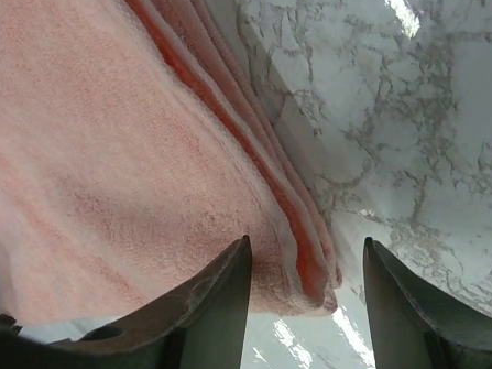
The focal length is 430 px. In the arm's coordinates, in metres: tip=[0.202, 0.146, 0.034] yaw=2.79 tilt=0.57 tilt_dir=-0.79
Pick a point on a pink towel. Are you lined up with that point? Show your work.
Pink towel: pixel (121, 151)
Spot straight below the gripper: (306, 248)
Error right in the image ≈ -0.086 m
Error up in the image ≈ 0.013 m
Image right, in the arm's axes = (cos(yaw), sin(yaw)) = (cos(2.79), sin(2.79)) = (-0.939, 0.344)
Image up, in the arm's axes = (-sin(yaw), cos(yaw)) = (-0.344, -0.939)
Move = error right · image right + error up · image up = -0.086 · (-0.939, 0.344) + 0.013 · (-0.344, -0.939) = (0.076, -0.042) m
Target = tip + move = (0.202, 0.146) + (0.076, -0.042) = (0.278, 0.104) m
Length of the move = √(0.076² + (-0.042)²) = 0.087 m
Lined up (within 0.02 m)? 0.087 ≥ 0.02, so no
